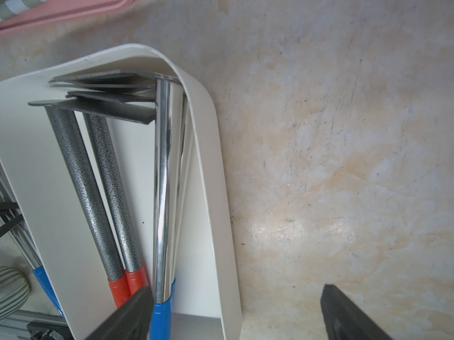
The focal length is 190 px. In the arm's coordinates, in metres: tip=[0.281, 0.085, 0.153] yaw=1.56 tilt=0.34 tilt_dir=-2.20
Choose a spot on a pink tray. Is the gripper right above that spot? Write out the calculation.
Pink tray: pixel (56, 11)
Going straight down, the gripper lands at: (273, 191)
Error right in the picture ≈ -0.277 m
Error up in the picture ≈ 0.198 m
Picture right, in the arm's axes = (cos(yaw), sin(yaw)) = (cos(1.56), sin(1.56)) = (0.011, 1.000)
Picture up, in the arm's axes = (-sin(yaw), cos(yaw)) = (-1.000, 0.011)
Move = error right × picture right + error up × picture up = -0.277 × (0.011, 1.000) + 0.198 × (-1.000, 0.011) = (-0.201, -0.275) m
Goal = tip + move = (0.281, 0.085) + (-0.201, -0.275) = (0.080, -0.190) m
Length of the move = √((-0.201)² + (-0.275)²) = 0.341 m
Lined up (within 0.02 m)? 0.341 ≥ 0.02, so no
